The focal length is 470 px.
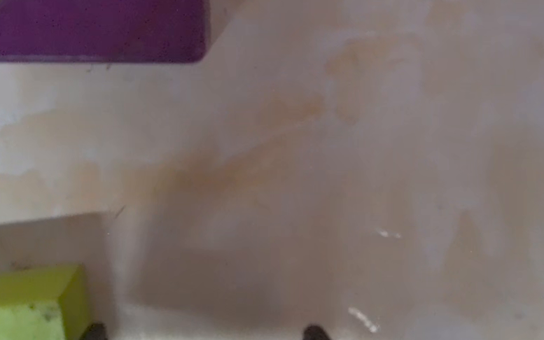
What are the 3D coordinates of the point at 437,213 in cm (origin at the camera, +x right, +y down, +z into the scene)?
(3.5, 0.8, 11.5)

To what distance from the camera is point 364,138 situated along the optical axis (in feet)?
0.357

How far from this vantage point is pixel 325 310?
4.63 inches

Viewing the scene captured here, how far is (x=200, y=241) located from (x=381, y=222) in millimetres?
41

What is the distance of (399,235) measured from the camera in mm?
115

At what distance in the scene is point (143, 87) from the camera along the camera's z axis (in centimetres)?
10.0

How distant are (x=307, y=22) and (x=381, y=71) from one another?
0.019 metres

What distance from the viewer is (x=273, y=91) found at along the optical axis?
0.104 meters

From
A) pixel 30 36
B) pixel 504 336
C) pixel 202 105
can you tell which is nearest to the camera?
pixel 30 36

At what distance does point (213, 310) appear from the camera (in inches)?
4.50

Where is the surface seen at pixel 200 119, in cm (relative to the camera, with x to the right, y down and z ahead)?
(-1.6, -1.1, 10.3)

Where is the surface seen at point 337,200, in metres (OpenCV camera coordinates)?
(0.014, 0.005, 0.111)

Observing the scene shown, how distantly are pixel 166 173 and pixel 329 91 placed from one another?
0.040 meters

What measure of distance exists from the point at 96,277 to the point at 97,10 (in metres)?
0.063

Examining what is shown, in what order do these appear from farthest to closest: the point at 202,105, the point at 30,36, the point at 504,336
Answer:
1. the point at 504,336
2. the point at 202,105
3. the point at 30,36

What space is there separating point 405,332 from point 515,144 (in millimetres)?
46

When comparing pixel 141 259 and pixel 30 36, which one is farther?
pixel 141 259

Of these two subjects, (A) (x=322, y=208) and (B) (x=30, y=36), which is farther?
(A) (x=322, y=208)

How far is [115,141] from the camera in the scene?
0.334 ft

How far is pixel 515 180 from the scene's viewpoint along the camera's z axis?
11.5 centimetres

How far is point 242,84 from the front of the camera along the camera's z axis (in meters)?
0.102

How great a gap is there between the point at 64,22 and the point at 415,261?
0.090m
